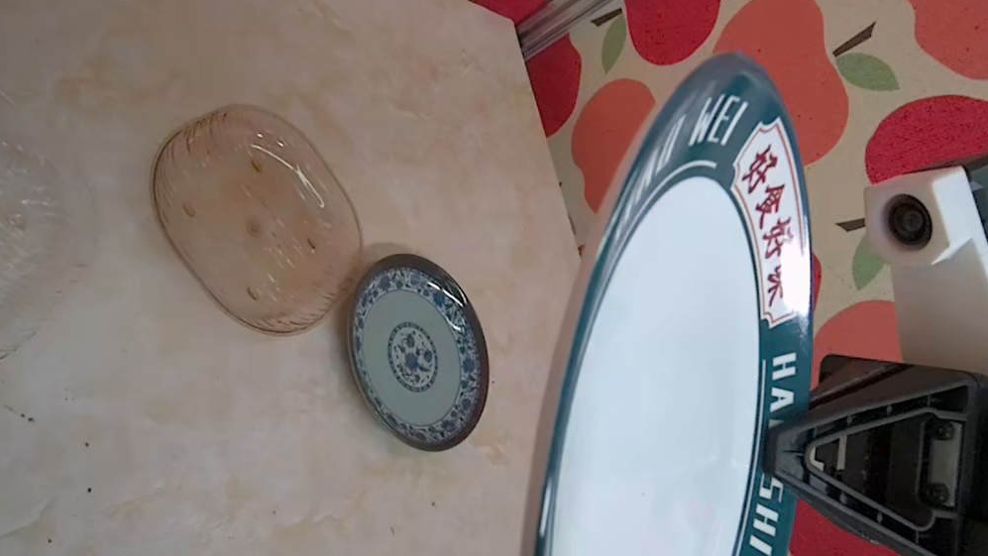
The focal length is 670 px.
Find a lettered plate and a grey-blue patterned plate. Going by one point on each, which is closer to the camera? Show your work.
Lettered plate: pixel (661, 514), depth ~ 18.5 cm
Grey-blue patterned plate: pixel (417, 341), depth ~ 55.3 cm
Compare the depths: 18.5 < 55.3
Closer to the camera: lettered plate
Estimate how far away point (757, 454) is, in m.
0.23
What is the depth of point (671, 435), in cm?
18.8
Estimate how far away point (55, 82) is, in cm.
38.4
